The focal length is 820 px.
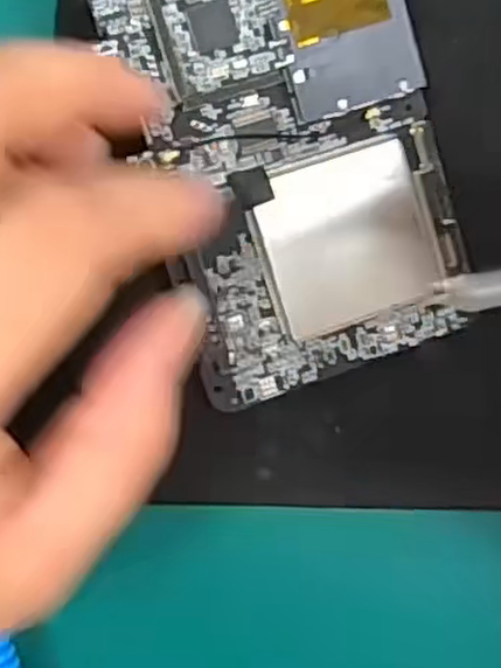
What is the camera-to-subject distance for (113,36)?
181 mm

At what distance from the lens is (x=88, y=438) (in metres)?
0.160

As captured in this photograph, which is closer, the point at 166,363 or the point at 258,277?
the point at 166,363

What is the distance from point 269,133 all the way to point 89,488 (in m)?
0.090

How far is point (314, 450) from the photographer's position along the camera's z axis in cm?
21.4

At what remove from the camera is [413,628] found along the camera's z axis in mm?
253

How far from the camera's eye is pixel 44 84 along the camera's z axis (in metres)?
0.136

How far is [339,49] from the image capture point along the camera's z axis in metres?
0.187

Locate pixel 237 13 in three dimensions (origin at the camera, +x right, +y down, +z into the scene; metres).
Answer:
(-0.003, -0.076, 0.185)

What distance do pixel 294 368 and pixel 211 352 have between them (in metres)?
0.021

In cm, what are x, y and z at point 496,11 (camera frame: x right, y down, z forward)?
(6.3, -8.2, 20.0)

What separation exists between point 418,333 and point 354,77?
0.067 m

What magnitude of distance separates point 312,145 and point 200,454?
0.080 m

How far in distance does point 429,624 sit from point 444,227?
119 mm

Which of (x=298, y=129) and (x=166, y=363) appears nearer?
(x=166, y=363)

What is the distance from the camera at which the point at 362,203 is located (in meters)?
0.232

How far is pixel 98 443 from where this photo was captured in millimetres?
160

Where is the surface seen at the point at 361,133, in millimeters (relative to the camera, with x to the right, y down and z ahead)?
(27, -49, 197)

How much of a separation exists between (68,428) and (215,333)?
0.050 metres

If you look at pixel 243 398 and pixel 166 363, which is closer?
pixel 166 363

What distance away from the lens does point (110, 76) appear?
14.6 centimetres
